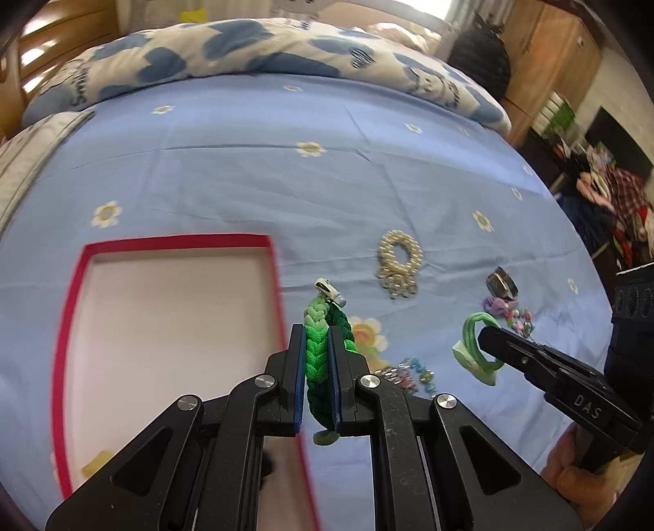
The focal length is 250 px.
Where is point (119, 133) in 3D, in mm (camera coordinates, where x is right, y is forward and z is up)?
(-387, 331, 270)

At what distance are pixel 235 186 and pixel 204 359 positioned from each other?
21.7 centimetres

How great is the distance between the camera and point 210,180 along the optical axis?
30.0 cm

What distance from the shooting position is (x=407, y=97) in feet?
2.156

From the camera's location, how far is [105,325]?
0.174 meters

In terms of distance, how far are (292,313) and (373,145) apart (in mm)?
363

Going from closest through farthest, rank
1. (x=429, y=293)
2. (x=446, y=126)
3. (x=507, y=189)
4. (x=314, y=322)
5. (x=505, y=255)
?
1. (x=314, y=322)
2. (x=429, y=293)
3. (x=505, y=255)
4. (x=507, y=189)
5. (x=446, y=126)

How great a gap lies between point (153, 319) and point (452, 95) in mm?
1091

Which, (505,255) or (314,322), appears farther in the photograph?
(505,255)

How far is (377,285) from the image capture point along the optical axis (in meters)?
0.264

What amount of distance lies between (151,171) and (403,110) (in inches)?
26.36

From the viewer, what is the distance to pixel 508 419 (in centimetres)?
18.8

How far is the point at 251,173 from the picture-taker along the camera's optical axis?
0.321 meters

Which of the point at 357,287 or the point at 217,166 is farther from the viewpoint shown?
the point at 217,166

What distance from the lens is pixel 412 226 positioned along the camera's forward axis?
32.6cm

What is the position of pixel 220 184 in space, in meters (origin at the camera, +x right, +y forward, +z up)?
(-0.124, 0.300, 0.112)

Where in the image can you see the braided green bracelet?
(317, 351)

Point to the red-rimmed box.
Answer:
(66, 327)

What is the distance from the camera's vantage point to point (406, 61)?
0.641 meters
